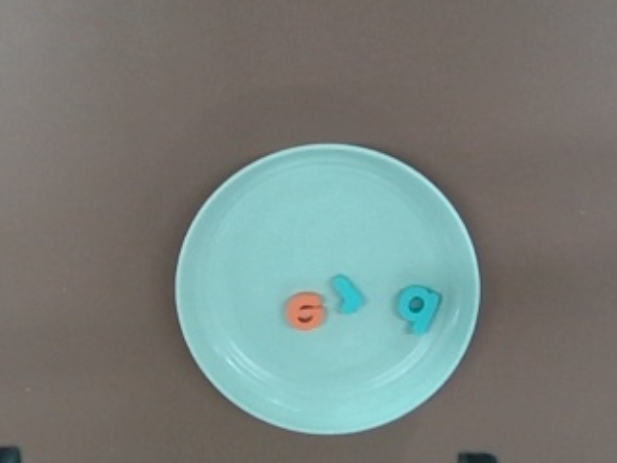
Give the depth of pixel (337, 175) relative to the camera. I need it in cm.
49.1
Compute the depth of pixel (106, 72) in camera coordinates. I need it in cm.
48.9
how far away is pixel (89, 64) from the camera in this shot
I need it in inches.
19.2
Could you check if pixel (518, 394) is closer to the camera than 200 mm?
No.
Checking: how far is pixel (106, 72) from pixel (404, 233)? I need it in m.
0.226
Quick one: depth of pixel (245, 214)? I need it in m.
0.499
